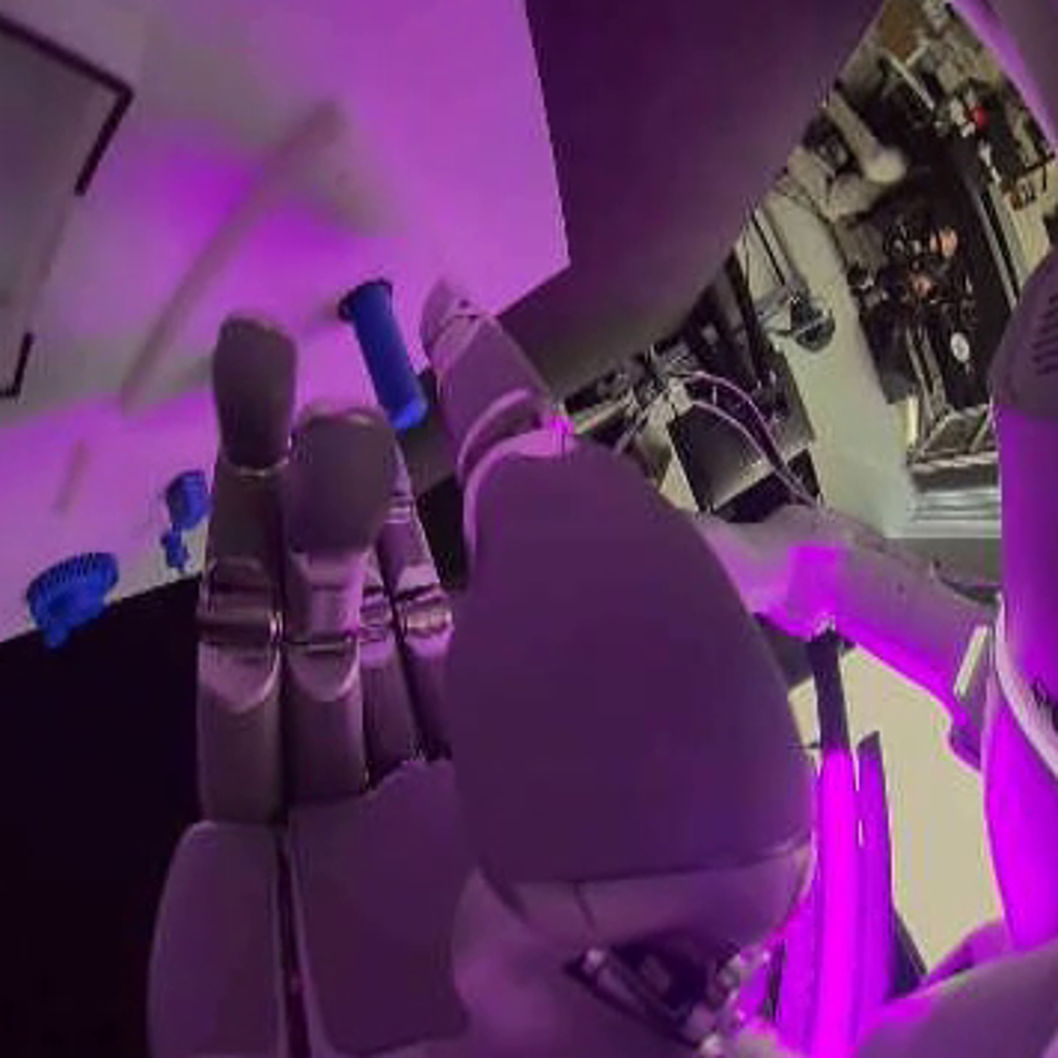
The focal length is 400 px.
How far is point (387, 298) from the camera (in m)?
0.14
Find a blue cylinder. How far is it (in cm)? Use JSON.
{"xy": [367, 307], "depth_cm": 13.1}
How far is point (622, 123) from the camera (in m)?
0.13
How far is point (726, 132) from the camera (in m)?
0.15
